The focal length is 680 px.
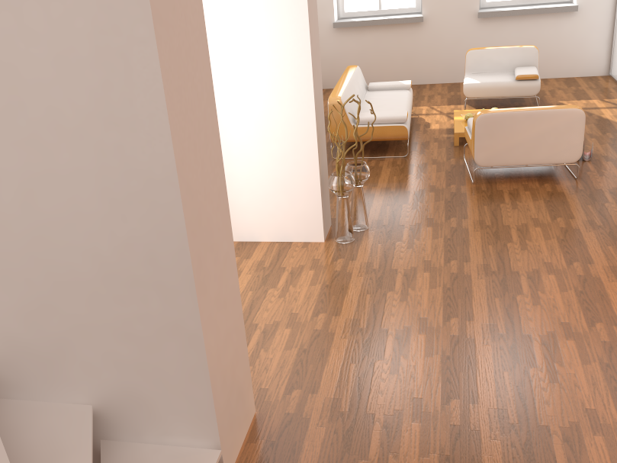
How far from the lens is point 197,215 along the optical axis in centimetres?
257

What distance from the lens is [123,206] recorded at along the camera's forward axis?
247cm

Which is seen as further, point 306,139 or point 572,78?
point 572,78

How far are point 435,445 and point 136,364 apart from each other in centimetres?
139

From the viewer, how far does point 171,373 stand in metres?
2.75

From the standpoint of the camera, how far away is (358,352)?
150 inches

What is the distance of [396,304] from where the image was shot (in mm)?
4288

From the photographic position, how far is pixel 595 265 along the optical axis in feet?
15.0

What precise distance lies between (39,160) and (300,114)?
2.68 m

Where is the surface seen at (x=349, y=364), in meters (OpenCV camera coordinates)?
(0.23, 0.73, 3.72)

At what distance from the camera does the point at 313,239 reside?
5.28 m

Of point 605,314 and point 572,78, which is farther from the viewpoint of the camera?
point 572,78

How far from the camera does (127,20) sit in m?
2.20

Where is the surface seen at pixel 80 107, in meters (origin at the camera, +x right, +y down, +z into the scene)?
(-0.80, -0.44, 2.35)

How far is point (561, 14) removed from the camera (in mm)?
9799

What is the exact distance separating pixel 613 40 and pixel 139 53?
921 cm

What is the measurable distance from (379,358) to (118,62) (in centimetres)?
221

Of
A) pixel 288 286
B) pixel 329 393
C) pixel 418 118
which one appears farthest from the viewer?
pixel 418 118

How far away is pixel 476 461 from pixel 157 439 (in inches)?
54.9

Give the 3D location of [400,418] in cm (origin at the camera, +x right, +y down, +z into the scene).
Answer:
(44, 90, 326)

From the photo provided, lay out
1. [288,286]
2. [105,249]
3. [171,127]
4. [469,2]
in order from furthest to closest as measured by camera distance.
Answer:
[469,2] > [288,286] > [105,249] > [171,127]

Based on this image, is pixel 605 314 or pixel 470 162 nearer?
pixel 605 314

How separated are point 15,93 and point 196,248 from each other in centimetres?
85
